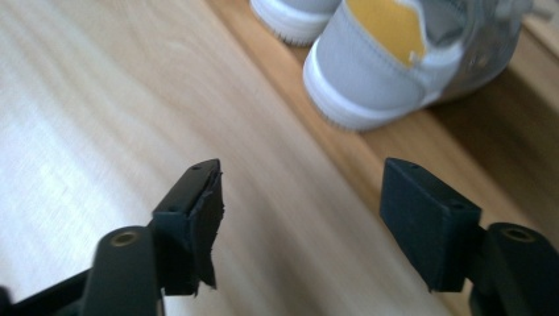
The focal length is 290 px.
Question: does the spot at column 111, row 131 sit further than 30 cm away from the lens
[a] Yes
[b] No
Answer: b

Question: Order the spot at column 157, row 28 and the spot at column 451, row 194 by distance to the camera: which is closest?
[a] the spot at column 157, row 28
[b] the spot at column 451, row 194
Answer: b

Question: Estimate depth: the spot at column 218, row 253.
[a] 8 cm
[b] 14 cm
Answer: b

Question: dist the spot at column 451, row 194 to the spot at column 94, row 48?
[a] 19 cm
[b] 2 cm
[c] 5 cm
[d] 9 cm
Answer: a

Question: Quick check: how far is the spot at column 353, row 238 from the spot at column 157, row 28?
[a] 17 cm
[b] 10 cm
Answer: a

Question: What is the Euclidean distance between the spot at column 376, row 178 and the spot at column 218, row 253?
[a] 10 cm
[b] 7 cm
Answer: a

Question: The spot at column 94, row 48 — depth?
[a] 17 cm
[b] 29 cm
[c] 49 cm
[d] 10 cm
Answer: a

